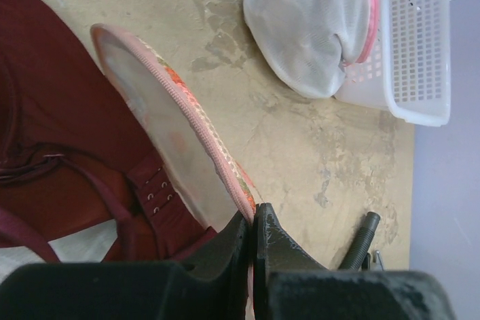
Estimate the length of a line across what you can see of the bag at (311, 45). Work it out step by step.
Physical size ≈ 11.6 cm
Edge pixels: (259, 45), (372, 45)
Size in pixels = 372 − 259 = 113 px
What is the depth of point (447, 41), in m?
0.509
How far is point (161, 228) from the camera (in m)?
0.216
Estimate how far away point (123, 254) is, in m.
0.197
